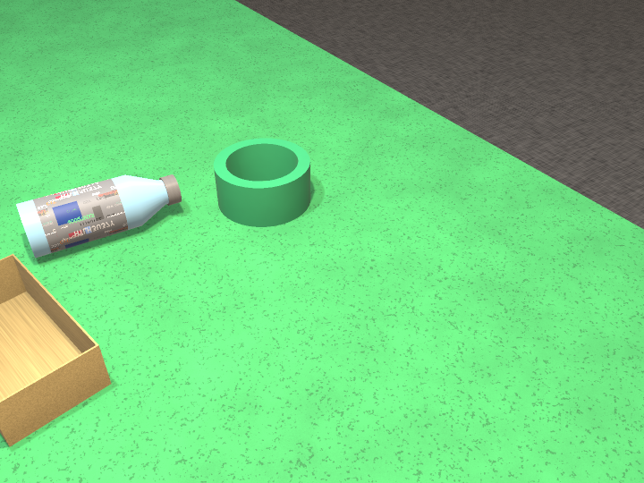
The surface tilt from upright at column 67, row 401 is 0°.
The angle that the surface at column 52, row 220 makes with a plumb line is 39°.
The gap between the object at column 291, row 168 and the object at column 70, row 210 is 3.8 cm.
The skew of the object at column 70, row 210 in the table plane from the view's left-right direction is 30°.
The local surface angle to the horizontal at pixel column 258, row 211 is 90°.
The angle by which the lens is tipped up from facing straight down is 52°.
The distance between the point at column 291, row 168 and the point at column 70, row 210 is 23.3 cm.
